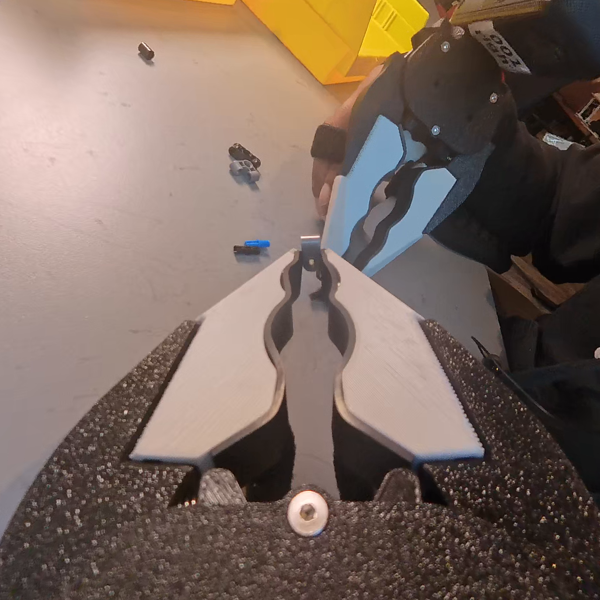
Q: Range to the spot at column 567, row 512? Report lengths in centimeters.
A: 5.5 cm
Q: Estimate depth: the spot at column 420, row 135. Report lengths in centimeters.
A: 21.4 cm
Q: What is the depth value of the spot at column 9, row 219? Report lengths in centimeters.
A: 15.6 cm
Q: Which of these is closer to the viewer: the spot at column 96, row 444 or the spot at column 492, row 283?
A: the spot at column 96, row 444
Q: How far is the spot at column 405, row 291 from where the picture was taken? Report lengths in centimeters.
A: 28.3 cm
